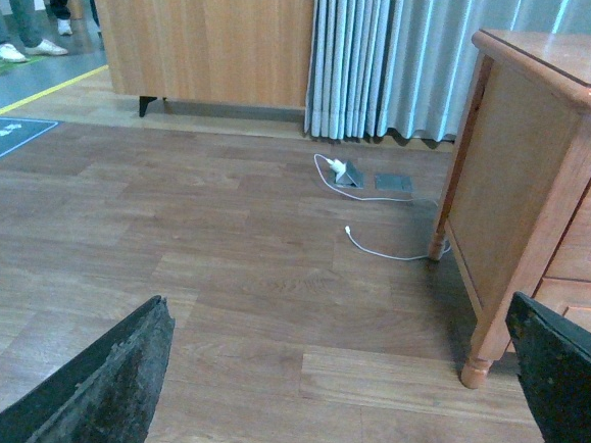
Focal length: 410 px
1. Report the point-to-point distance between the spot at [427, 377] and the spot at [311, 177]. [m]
approximately 0.825 m
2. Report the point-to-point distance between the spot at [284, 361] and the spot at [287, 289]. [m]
approximately 0.205 m
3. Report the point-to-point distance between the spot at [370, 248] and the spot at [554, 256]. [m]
approximately 0.566 m
